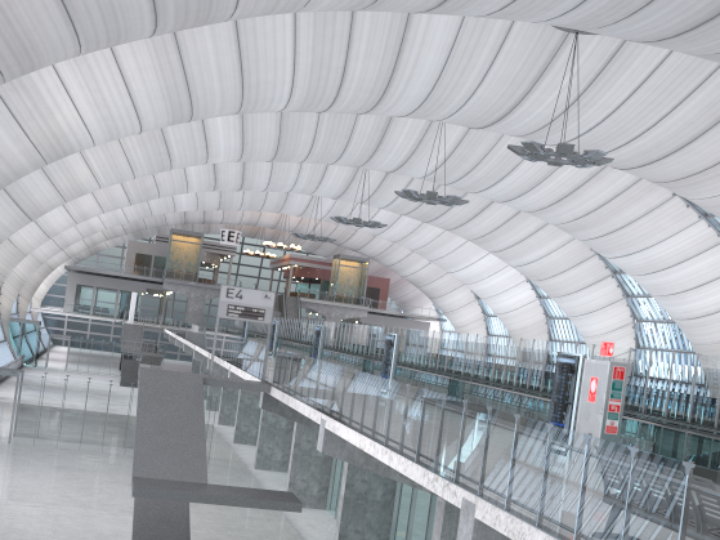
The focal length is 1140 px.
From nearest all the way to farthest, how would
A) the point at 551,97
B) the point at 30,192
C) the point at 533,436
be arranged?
the point at 533,436 → the point at 551,97 → the point at 30,192

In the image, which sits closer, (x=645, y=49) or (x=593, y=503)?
(x=593, y=503)

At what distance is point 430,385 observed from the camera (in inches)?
1300

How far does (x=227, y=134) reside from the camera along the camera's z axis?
63541 mm

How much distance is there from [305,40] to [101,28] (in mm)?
15623

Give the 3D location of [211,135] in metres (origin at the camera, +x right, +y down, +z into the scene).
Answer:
(-8.06, -7.27, 63.39)

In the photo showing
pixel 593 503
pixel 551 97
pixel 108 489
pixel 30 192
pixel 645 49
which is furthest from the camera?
pixel 30 192

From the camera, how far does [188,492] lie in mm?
24075

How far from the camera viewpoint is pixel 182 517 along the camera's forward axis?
97.2ft

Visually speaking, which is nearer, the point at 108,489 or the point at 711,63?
the point at 108,489

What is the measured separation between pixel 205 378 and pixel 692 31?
57.4 feet

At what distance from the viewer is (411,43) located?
146 feet

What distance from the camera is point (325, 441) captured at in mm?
23072

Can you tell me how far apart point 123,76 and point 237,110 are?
22.6 feet

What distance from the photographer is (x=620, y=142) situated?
50.8 m

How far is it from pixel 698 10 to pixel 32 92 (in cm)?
2382

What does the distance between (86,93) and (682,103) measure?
2374 centimetres

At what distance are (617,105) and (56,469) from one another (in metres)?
27.0

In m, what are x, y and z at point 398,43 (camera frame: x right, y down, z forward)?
(1.51, -8.70, 44.54)

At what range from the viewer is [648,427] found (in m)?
19.4

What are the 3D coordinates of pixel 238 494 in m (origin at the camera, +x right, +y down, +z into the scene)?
(-2.63, 4.88, 24.73)

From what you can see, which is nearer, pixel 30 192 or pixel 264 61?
pixel 264 61

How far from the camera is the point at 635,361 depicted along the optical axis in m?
23.7
